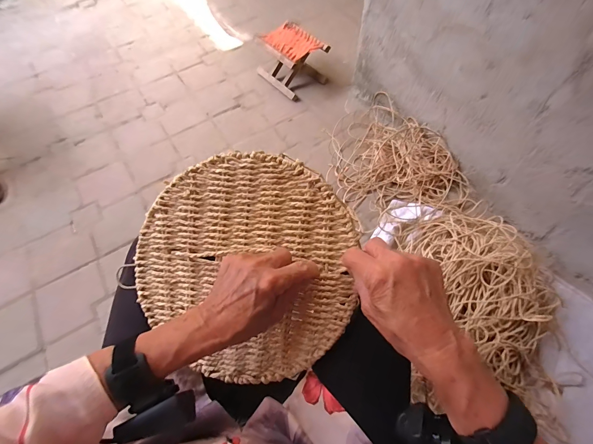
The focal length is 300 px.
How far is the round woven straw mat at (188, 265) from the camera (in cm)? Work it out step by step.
Opposite edges: (246, 152), (246, 383)
Physical size ≈ 29.0 cm
Apparent size = 383 - 152 = 231 px
Distance from the camera = focal length × physical size / apparent size = 300 × 29.0 / 231 = 37.7 cm
